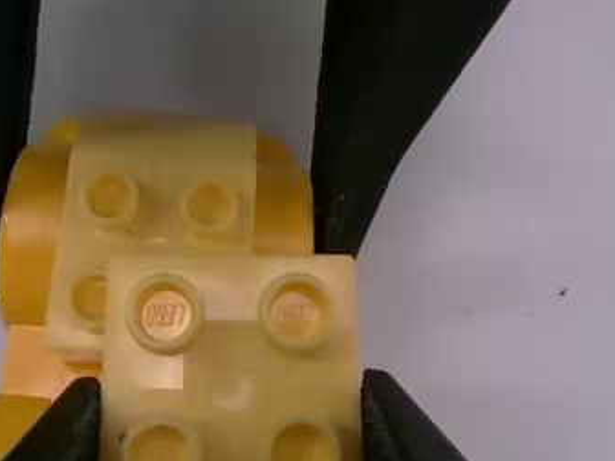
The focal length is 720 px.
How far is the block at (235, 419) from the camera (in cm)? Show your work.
Actual size ≈ 3.0 cm
Endpoints: (103, 419), (359, 419)
Size in pixels = 359 - 103 = 256 px
Depth = focal length * actual size / size in pixels = 720 * 3.0 / 256 = 8.4 cm
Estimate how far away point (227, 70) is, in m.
0.17
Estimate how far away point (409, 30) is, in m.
0.10
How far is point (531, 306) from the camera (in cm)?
15.5
